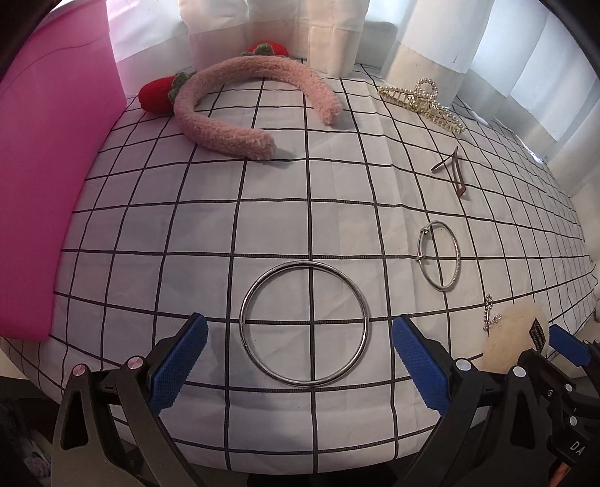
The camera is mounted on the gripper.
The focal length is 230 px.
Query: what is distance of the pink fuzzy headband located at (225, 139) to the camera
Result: 14.9 cm.
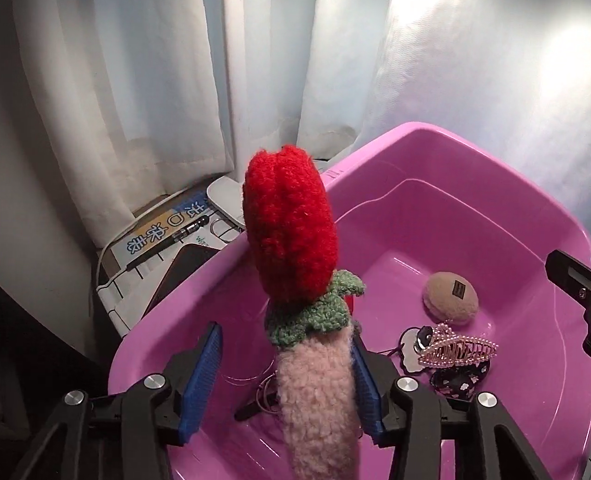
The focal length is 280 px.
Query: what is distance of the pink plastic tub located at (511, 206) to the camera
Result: 23.7 cm.
